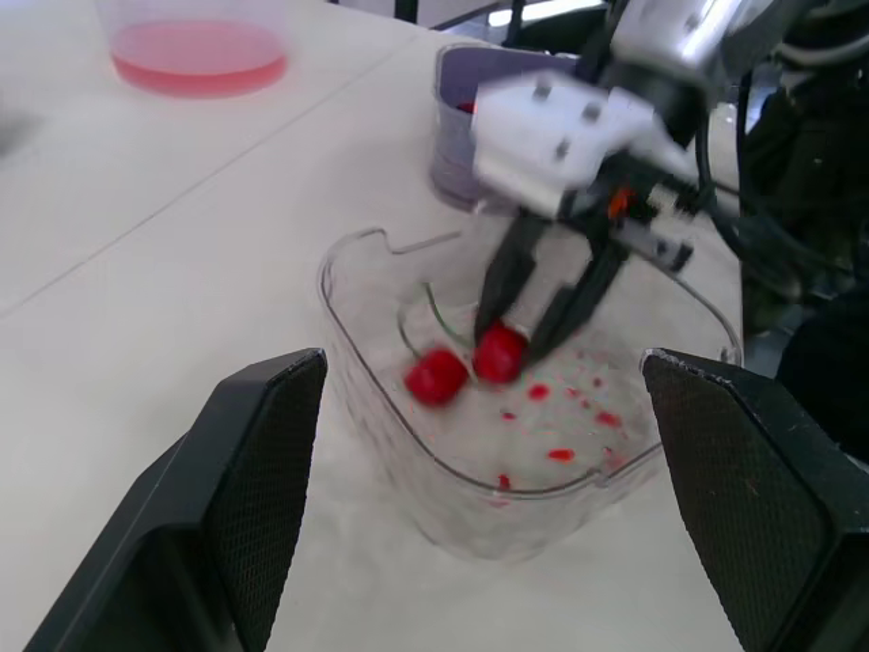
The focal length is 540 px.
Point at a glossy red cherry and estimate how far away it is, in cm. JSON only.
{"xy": [436, 379], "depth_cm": 26.0}
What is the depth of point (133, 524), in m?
0.057
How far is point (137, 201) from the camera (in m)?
0.364
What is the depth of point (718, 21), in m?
0.197
